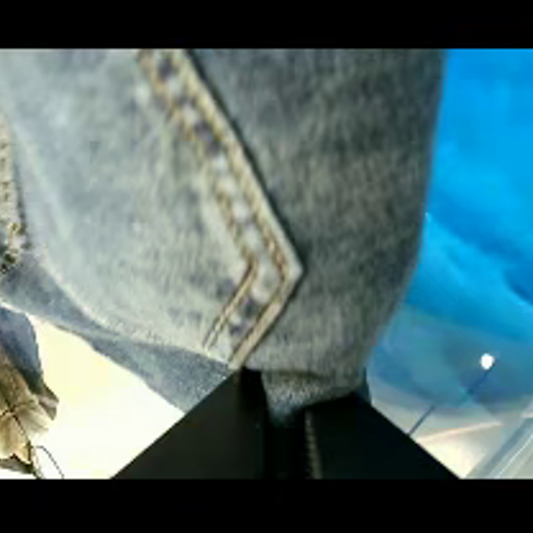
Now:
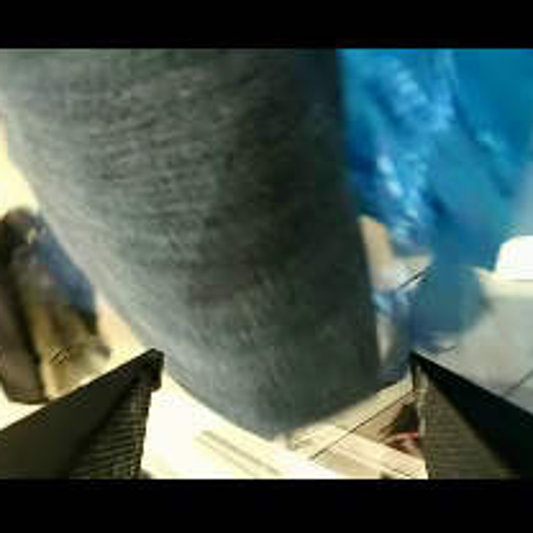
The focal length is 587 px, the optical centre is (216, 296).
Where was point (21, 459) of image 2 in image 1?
on the gripper
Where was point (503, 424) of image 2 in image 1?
on the gripper
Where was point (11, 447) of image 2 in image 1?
on the gripper
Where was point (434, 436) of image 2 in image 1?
on the gripper
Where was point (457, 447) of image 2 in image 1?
on the gripper
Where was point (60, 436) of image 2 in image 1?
on the gripper
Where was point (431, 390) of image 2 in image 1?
on the gripper
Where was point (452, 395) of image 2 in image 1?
on the gripper
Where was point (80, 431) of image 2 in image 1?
on the gripper
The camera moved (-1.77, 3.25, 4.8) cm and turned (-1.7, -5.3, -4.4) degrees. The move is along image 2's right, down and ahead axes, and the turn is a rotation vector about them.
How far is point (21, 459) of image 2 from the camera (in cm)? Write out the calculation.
In image 1: it moves with the camera, so can't triangulate
Estimated depth ~ 10.4 cm
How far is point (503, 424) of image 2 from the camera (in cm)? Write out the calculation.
In image 1: it moves with the camera, so can't triangulate
Estimated depth ~ 11.8 cm
